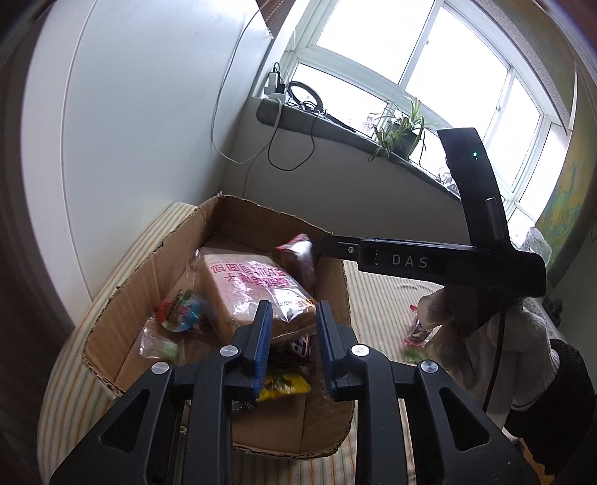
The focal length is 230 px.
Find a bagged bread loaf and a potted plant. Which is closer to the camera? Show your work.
Bagged bread loaf: pixel (235, 280), depth ≈ 18.2 cm
Potted plant: pixel (401, 135), depth ≈ 63.2 cm
Comparison: 18.2 < 63.2
Closer to the camera: bagged bread loaf
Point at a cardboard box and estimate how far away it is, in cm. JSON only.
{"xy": [297, 426], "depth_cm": 14.4}
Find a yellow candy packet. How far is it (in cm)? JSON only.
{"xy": [280, 384], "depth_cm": 15.6}
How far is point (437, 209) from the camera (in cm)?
76.6
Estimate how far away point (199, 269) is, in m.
0.19
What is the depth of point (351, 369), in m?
0.07
